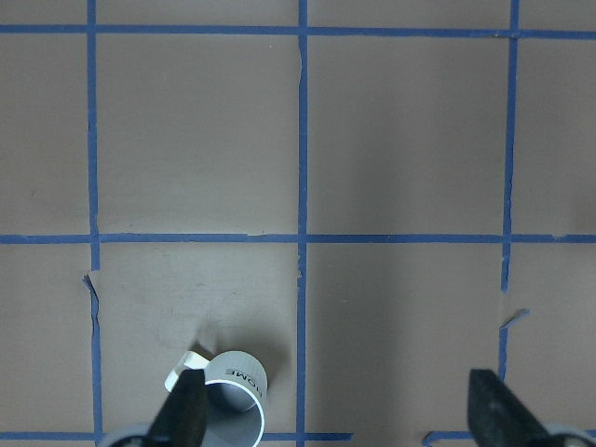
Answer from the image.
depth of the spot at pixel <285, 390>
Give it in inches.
20.3 in
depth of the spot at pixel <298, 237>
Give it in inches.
19.9 in
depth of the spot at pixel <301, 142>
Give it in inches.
19.6 in
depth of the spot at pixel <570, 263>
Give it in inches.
20.1 in
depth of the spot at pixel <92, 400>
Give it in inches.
20.2 in
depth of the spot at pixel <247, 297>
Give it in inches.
20.0 in
